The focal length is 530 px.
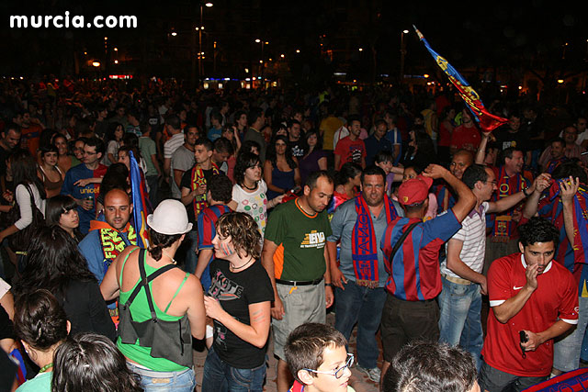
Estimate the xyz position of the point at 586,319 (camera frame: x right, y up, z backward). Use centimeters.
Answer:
(284, -120, -511)

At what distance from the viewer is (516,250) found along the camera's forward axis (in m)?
6.79

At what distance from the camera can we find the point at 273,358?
588cm

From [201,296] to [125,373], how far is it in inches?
36.4

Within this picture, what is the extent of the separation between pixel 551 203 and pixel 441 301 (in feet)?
6.76

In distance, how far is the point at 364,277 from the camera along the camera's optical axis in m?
5.30

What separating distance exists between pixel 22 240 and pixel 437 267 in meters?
4.05

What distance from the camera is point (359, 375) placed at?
5.42 metres

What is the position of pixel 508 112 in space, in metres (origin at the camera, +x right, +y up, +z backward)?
(6.81, 2.65, -16.69)

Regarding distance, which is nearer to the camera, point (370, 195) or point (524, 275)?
point (524, 275)

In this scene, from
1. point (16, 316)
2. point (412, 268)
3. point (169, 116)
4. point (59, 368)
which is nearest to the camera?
point (59, 368)

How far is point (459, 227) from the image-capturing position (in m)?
4.18

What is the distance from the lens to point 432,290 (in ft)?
14.9

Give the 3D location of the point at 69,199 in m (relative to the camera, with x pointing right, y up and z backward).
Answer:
(-2.13, -0.03, -4.98)

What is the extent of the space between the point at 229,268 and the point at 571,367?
129 inches

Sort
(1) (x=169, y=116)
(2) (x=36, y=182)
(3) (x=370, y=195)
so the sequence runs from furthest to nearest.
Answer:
(1) (x=169, y=116)
(2) (x=36, y=182)
(3) (x=370, y=195)

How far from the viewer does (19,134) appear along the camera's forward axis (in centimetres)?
941

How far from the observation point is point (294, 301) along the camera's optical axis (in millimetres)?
4879

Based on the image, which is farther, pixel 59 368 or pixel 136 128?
pixel 136 128

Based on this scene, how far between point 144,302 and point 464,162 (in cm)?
439

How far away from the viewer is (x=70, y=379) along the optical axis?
7.82ft

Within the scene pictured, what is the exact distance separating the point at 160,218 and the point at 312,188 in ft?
5.95

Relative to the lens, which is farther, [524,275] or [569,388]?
[524,275]
